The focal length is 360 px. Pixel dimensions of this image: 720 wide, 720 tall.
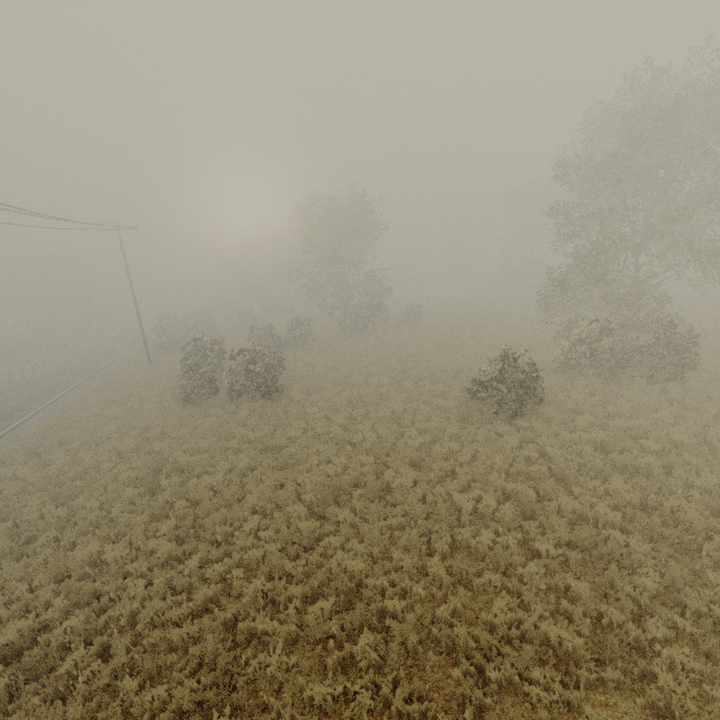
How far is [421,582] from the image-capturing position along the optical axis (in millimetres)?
8016

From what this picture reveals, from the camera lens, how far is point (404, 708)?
225 inches

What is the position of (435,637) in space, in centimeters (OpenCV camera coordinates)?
(145, 530, 688)

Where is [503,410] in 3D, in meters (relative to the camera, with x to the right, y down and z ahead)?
(6.16, 2.15, 15.47)

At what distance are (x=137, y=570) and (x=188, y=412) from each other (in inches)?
459

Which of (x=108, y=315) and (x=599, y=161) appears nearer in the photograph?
(x=599, y=161)

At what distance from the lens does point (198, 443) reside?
1661cm

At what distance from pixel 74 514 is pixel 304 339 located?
22.5 metres

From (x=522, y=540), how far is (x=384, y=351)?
62.8 ft

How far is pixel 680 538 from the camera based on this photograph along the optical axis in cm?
798

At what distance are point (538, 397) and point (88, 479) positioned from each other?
17779mm

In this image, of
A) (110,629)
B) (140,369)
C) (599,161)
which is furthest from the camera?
(140,369)

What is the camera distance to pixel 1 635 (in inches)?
311

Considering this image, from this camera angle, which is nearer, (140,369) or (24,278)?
(140,369)

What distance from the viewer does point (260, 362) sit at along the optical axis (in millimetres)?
19562

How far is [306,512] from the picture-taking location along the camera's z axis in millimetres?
10234

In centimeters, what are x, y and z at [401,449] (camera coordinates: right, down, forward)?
(154, 335, 1347)

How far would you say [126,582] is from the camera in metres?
8.91

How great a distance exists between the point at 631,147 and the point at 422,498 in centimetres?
1964

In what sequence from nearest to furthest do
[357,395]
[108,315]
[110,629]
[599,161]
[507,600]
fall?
[507,600] → [110,629] → [357,395] → [599,161] → [108,315]

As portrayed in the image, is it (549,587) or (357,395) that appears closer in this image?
(549,587)

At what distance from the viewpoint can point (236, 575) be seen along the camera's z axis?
9047mm
